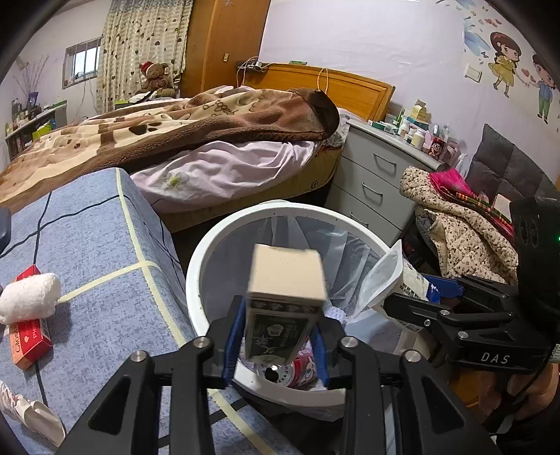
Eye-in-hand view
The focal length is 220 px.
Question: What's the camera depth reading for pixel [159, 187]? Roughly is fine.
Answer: 44 cm

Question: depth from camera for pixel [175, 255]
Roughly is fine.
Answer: 43 cm

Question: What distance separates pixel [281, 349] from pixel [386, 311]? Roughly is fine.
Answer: 8 cm

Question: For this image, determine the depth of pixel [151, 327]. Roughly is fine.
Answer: 14 cm

